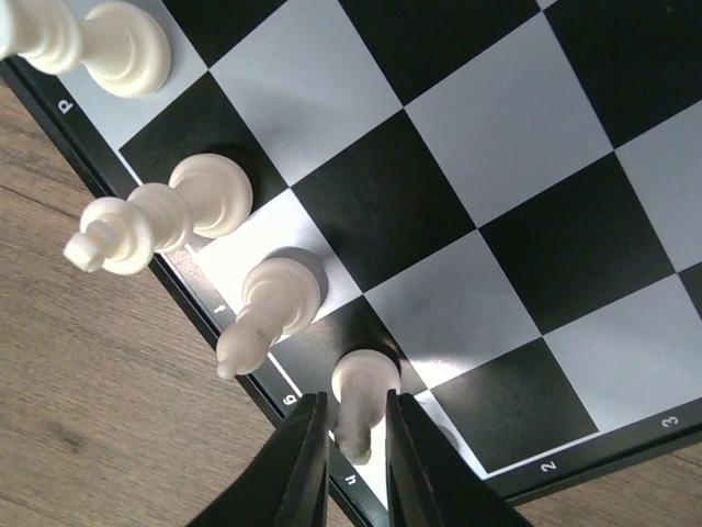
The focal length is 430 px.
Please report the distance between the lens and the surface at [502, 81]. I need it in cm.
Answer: Roughly 8.7 cm.
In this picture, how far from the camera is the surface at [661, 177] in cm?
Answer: That's 8.8 cm.
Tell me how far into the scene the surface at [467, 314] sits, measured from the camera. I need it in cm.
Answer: I'd say 10.5 cm.
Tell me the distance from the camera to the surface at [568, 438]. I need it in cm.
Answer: About 11.1 cm.
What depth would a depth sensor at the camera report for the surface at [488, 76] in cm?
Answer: I'd say 8.7 cm.
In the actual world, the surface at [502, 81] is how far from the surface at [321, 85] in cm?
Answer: 3.8 cm
